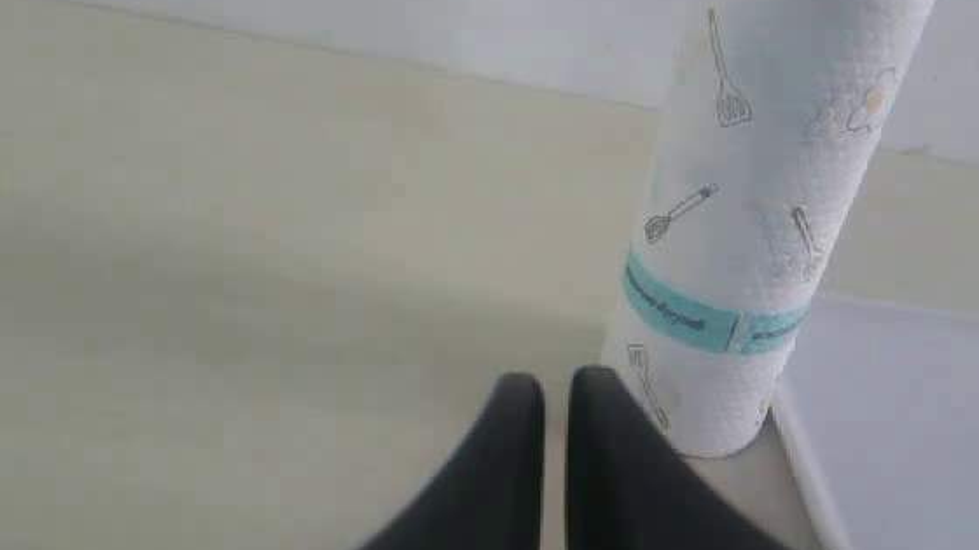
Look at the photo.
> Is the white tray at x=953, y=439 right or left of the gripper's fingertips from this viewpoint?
right
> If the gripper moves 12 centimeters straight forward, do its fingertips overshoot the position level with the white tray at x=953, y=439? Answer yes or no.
no
